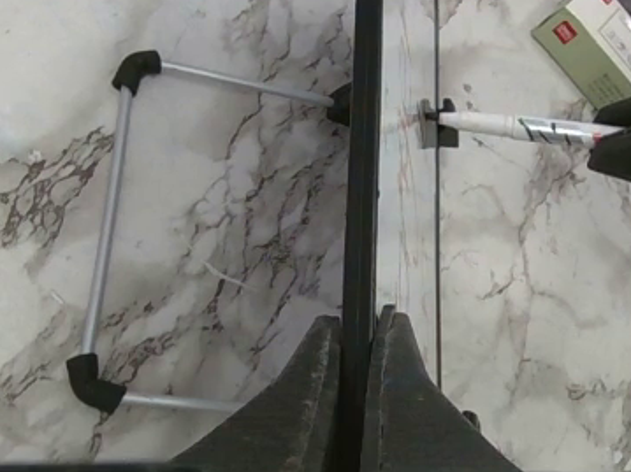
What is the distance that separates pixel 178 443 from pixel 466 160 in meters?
0.221

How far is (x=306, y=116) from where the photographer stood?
1.246 feet

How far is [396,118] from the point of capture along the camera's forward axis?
7.30 inches

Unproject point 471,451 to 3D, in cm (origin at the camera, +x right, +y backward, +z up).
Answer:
(1.7, -8.2, -2.4)

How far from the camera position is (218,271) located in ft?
1.084

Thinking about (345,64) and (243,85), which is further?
(345,64)

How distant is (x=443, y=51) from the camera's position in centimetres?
44.5

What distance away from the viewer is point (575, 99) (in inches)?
19.09

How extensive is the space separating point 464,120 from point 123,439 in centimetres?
17.9

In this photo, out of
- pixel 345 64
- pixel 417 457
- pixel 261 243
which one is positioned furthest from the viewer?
pixel 345 64

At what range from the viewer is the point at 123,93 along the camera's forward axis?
339mm

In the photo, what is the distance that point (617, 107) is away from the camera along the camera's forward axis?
0.288 metres

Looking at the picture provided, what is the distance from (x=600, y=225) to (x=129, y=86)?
283 mm

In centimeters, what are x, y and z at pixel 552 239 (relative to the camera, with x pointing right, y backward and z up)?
(13.7, -42.7, -0.2)

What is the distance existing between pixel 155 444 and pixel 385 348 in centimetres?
19.4

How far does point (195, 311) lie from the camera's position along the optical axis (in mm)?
319

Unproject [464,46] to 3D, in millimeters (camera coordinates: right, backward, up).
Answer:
(91, -455, 115)

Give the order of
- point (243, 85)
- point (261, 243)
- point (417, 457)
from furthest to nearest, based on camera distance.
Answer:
1. point (243, 85)
2. point (261, 243)
3. point (417, 457)

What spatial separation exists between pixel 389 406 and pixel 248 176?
10.38 inches

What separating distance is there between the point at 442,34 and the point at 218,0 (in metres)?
0.141

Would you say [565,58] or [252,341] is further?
[565,58]

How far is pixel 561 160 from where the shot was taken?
0.456 metres

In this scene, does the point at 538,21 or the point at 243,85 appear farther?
the point at 538,21
